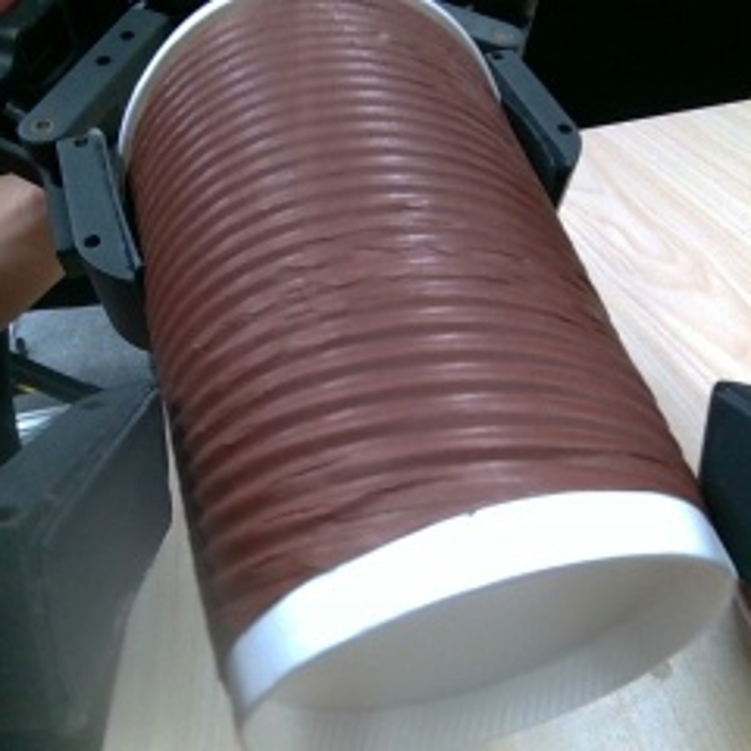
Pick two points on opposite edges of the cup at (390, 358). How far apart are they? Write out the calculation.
Actual size ~ 6.2 cm
Endpoints: (172, 424), (595, 297)
Size in the image = sqrt((595 - 172)**2 + (424 - 297)**2) = 442 px
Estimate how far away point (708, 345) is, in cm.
28.4
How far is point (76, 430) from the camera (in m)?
0.082
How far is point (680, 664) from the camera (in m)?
0.179
